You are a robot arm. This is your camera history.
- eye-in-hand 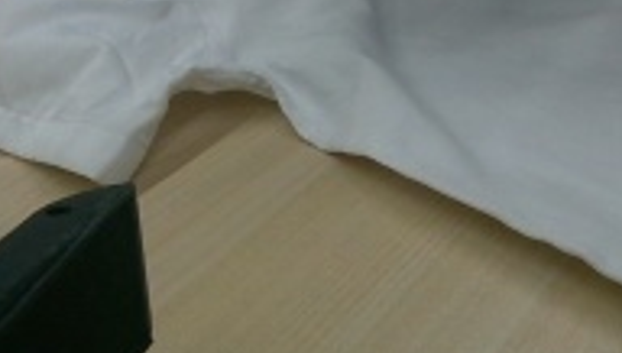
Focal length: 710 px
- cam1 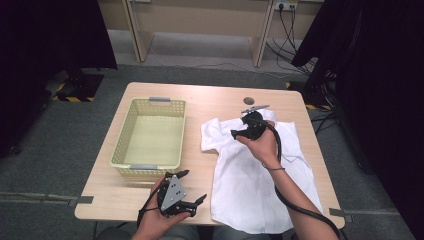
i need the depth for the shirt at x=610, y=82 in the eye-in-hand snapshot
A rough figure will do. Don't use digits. twenty-two centimetres
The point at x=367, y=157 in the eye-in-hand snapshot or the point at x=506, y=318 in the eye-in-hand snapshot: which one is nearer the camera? the point at x=506, y=318 in the eye-in-hand snapshot
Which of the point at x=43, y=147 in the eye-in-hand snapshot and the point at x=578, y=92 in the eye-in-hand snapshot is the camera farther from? the point at x=43, y=147 in the eye-in-hand snapshot
